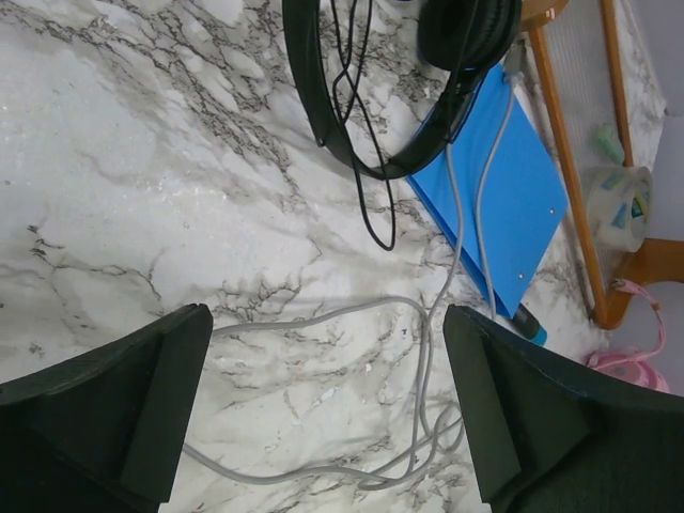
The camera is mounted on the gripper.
Query: Rebuilding this photo as paper cutout layers, should the black headphones at (x=466, y=36) be placed behind the blue folder at (x=524, y=200)?
Result: no
Query: Turned upside down by a half turn, would the image show the black headphones at (x=466, y=36) in its right half?
Result: no
Query: Suppose the black headphones at (x=466, y=36) was the goal and the gripper had been traveling to the right as the camera sees it. Has it stopped short or overshot?
Result: stopped short
